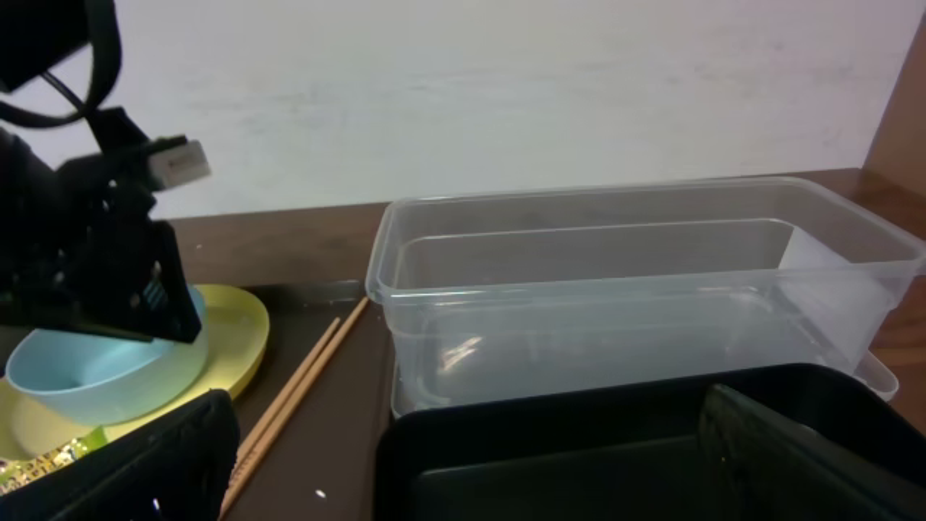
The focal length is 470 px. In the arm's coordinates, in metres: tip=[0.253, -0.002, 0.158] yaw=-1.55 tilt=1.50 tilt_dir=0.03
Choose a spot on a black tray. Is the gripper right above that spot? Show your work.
Black tray: pixel (586, 455)
Where the gripper would land: below the image
Offset right in the image ≈ 0.057 m
Offset up in the image ≈ 0.114 m
Image right, in the arm's axes = (cos(yaw), sin(yaw)) = (cos(-1.55), sin(-1.55)) = (0.021, -1.000)
Image up, in the arm's axes = (-sin(yaw), cos(yaw)) = (1.000, 0.021)
Move = offset right · image right + offset up · image up = 0.057 · (0.021, -1.000) + 0.114 · (1.000, 0.021) = (0.115, -0.055) m
New position = tip + move = (0.253, -0.002) + (0.115, -0.055) = (0.368, -0.057) m
Length of the move = √(0.115² + (-0.055)²) = 0.127 m
Lined up (within 0.02 m)? 0.127 ≥ 0.02, so no
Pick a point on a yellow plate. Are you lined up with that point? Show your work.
Yellow plate: pixel (36, 429)
Where the gripper would land: below the image
Offset right in the image ≈ -0.298 m
Offset up in the image ≈ 0.150 m
Image right, in the arm's axes = (cos(yaw), sin(yaw)) = (cos(-1.55), sin(-1.55)) = (0.021, -1.000)
Image up, in the arm's axes = (-sin(yaw), cos(yaw)) = (1.000, 0.021)
Move = offset right · image right + offset up · image up = -0.298 · (0.021, -1.000) + 0.150 · (1.000, 0.021) = (0.144, 0.301) m
New position = tip + move = (0.253, -0.002) + (0.144, 0.301) = (0.397, 0.299) m
Length of the move = √(0.144² + 0.301²) = 0.334 m
Lined up (within 0.02 m)? 0.334 ≥ 0.02, so no
